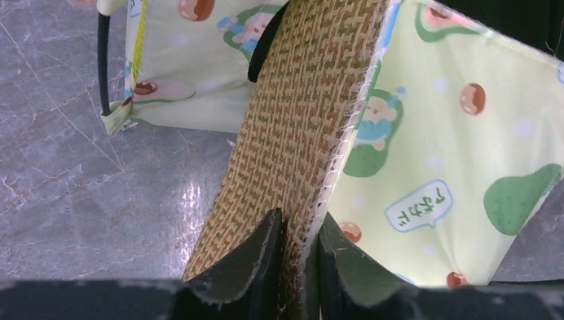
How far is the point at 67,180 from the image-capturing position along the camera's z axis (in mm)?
250

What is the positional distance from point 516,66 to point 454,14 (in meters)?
0.050

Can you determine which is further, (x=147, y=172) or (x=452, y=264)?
(x=147, y=172)

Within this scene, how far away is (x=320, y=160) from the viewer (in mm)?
112

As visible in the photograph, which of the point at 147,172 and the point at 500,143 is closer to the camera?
the point at 500,143

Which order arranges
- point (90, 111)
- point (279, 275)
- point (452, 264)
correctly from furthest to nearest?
point (90, 111), point (452, 264), point (279, 275)

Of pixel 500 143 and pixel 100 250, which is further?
pixel 100 250

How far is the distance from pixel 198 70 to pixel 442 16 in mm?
153

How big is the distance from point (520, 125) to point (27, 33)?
0.325 metres

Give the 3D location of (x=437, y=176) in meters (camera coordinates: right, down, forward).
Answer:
(0.097, 0.010, 0.214)

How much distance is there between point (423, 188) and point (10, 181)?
0.274m

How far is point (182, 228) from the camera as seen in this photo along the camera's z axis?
0.256 metres

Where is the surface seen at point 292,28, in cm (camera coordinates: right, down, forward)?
(0.5, -6.2, 16.9)

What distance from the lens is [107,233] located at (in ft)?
0.826

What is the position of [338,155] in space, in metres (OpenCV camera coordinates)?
(0.017, -0.001, 0.105)

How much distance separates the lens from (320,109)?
12.1cm

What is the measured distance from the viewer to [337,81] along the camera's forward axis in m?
0.114

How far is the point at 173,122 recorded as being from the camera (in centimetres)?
24.7

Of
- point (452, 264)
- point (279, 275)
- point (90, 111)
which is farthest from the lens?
point (90, 111)

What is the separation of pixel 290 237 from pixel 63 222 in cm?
20.3

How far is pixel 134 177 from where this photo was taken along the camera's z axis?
0.253m

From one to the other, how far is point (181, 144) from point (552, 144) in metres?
0.240

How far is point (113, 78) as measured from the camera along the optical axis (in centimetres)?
25.2
